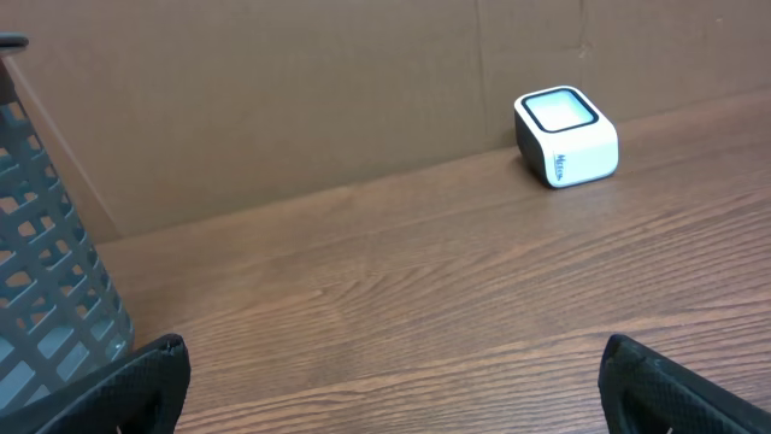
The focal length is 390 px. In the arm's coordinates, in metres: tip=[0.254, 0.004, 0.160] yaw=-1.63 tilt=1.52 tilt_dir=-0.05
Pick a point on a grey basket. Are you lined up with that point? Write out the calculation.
Grey basket: pixel (65, 323)
Where the gripper would land, going straight down: below the image
Error right in the image ≈ -0.244 m
Error up in the image ≈ 0.133 m
Image right, in the arm's axes = (cos(yaw), sin(yaw)) = (cos(-1.63), sin(-1.63)) = (-0.059, -0.998)
Image up, in the arm's axes = (-sin(yaw), cos(yaw)) = (0.998, -0.059)
Move = error right × image right + error up × image up = -0.244 × (-0.059, -0.998) + 0.133 × (0.998, -0.059) = (0.147, 0.236) m
Goal = tip + move = (0.254, 0.004) + (0.147, 0.236) = (0.401, 0.240) m
Distance to move = √(0.147² + 0.236²) = 0.278 m
Lined up (within 0.02 m)? 0.278 ≥ 0.02, so no
